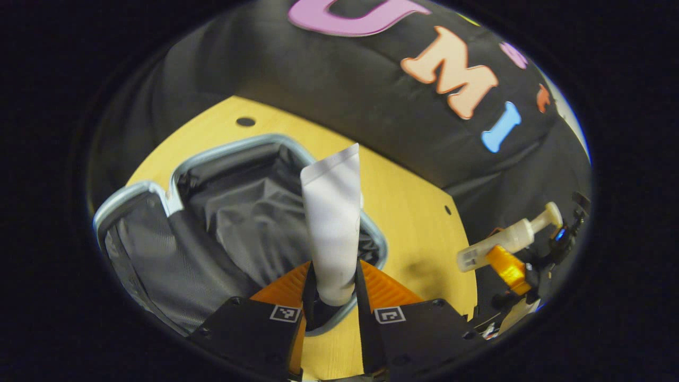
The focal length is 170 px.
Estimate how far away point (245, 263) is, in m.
0.197
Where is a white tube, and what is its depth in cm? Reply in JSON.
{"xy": [331, 176], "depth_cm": 8.2}
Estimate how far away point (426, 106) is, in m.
0.406
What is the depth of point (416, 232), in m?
0.439
